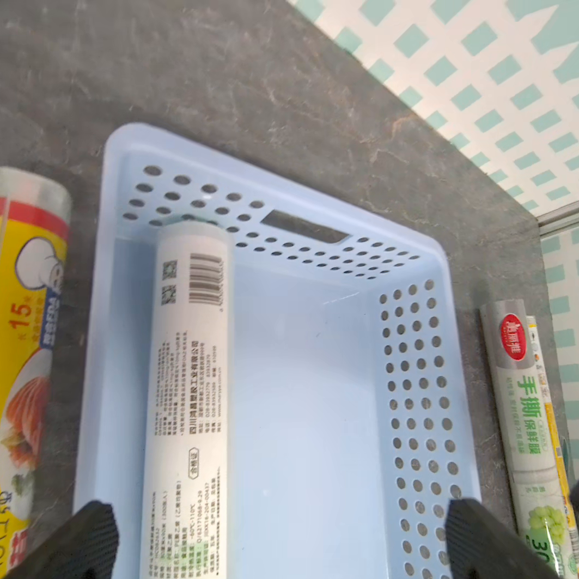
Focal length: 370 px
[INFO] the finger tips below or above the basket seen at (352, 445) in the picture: below
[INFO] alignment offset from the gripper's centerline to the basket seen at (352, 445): 0.065 metres right, then 0.137 metres down
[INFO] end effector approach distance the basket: 0.163 metres
